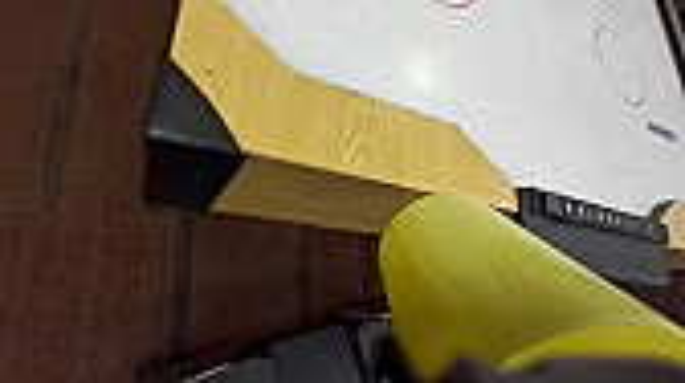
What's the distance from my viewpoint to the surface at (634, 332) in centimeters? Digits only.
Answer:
8.0
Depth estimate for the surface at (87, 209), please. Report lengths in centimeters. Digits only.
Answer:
83.3
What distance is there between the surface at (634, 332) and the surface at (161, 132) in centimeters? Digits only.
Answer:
20.2
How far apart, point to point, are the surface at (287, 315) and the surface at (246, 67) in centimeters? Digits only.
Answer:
87.1
